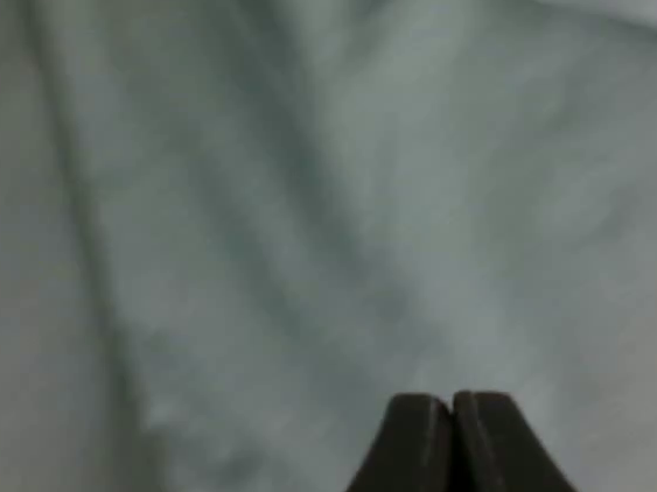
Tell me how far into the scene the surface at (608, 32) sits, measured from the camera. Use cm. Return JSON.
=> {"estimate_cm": 28.7}
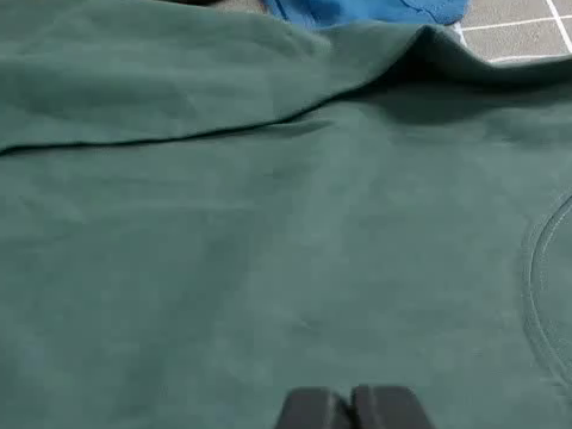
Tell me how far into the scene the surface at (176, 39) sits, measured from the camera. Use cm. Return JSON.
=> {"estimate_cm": 52.5}
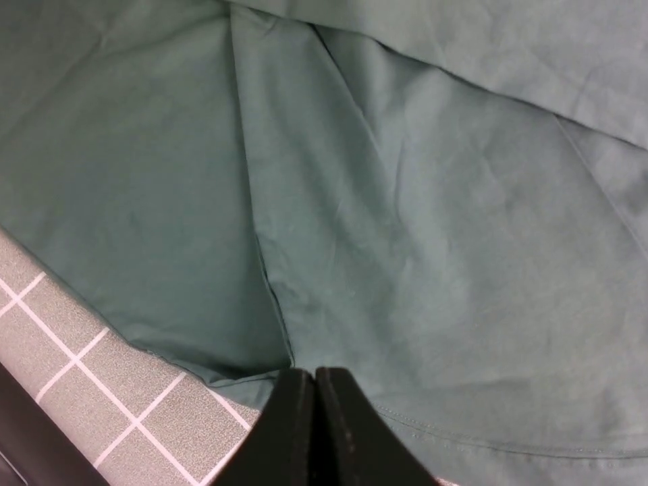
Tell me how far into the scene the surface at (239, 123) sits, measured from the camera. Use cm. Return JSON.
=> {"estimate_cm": 35.1}
